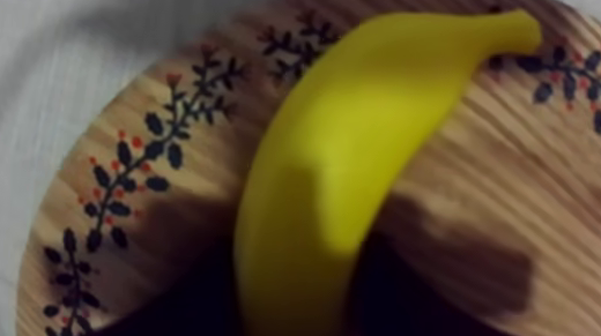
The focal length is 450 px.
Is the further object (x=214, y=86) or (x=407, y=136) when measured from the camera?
(x=214, y=86)

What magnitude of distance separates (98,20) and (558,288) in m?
0.182

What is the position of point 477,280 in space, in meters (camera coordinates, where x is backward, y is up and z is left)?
(-0.132, -0.036, -0.056)

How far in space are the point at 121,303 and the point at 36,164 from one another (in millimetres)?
61

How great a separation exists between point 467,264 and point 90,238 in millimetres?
121

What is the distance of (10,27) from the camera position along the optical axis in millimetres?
142

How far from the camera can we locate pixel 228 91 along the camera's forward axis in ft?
0.415

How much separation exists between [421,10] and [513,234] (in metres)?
0.074

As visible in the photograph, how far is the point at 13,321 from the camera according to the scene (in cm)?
15.5

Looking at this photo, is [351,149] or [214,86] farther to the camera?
[214,86]

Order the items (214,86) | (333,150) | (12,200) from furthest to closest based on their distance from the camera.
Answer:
(12,200), (214,86), (333,150)

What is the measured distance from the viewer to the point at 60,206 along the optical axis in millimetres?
134

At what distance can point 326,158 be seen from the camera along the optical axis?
0.324 ft

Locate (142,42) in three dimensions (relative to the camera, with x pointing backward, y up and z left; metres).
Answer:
(-0.138, 0.041, 0.052)

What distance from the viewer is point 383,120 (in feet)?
0.325

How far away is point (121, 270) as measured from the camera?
0.448ft

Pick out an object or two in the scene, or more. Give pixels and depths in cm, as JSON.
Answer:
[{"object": "wooden board", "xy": [585, 245], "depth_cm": 12.6}, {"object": "banana", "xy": [378, 119], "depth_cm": 9.9}]

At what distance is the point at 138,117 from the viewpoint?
0.423ft
